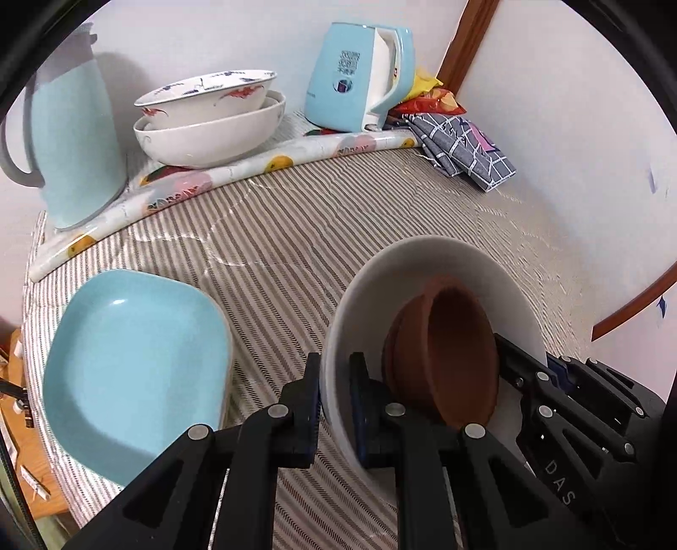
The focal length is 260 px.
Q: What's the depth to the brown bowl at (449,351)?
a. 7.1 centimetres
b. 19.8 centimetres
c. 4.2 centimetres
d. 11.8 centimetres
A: d. 11.8 centimetres
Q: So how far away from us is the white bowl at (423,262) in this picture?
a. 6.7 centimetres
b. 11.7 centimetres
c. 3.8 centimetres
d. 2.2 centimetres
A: b. 11.7 centimetres
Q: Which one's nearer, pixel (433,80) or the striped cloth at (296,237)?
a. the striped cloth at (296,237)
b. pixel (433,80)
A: a. the striped cloth at (296,237)
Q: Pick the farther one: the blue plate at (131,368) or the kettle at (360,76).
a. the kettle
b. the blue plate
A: a. the kettle
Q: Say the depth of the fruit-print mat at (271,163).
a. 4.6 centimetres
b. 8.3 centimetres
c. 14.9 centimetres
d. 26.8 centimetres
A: d. 26.8 centimetres
